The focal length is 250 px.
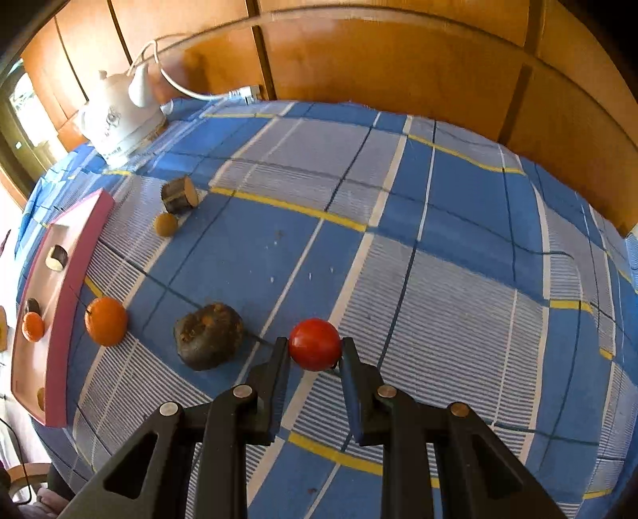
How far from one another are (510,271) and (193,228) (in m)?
0.285

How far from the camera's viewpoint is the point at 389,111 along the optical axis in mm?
296

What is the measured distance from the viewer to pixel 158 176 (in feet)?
0.828

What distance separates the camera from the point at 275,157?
0.788ft

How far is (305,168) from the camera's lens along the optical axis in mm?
227

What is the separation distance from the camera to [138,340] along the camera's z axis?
158 millimetres

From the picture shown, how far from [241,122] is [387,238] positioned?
0.906 ft

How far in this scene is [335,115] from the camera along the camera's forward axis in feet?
0.893

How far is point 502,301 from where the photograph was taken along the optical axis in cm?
14.8

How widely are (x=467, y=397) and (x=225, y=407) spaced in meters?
0.144

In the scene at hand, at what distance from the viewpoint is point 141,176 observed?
0.261 meters

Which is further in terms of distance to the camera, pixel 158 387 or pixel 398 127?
pixel 398 127

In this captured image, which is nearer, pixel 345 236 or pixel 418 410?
pixel 418 410

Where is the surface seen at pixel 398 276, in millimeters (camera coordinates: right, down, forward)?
(60, -1, 167)

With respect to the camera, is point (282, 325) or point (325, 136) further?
point (325, 136)

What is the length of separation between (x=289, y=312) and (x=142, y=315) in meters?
0.129

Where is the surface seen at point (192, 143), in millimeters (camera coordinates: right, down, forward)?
(-173, -193, 280)
